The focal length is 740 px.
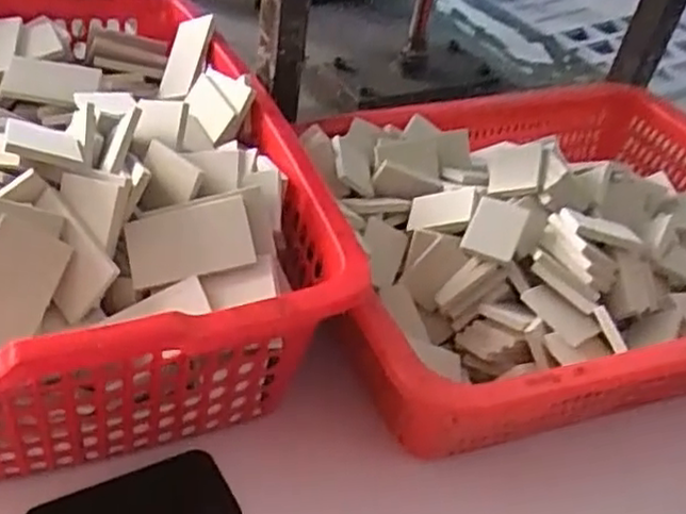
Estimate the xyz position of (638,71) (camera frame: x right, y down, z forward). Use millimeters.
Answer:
(329, -209, 929)

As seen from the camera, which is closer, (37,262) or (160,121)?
(37,262)

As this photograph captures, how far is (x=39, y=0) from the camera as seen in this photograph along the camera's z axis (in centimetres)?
75.0

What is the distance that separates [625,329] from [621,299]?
0.178ft

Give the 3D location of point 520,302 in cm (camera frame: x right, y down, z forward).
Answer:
(13.1, 3.6, 59.0)

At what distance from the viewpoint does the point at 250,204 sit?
53.7cm

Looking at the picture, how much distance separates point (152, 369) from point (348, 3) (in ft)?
2.655

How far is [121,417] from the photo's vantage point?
1.659ft

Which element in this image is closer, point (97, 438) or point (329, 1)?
point (97, 438)

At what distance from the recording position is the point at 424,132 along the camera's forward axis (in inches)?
28.08

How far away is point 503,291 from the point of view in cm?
60.3

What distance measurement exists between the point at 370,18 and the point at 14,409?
2.846 feet

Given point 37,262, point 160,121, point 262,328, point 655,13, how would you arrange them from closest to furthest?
point 262,328
point 37,262
point 160,121
point 655,13

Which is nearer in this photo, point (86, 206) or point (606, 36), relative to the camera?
point (86, 206)

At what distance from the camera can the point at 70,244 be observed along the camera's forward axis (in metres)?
0.498

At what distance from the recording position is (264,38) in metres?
0.701

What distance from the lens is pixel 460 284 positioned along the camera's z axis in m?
0.599

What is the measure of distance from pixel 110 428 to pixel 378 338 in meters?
0.203

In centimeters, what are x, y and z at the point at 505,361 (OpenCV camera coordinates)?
(12.1, 8.1, 58.6)

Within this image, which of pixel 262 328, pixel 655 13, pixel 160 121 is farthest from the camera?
pixel 655 13

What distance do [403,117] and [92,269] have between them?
0.375 metres

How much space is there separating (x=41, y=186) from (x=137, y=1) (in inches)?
15.37

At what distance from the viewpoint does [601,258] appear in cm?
58.8
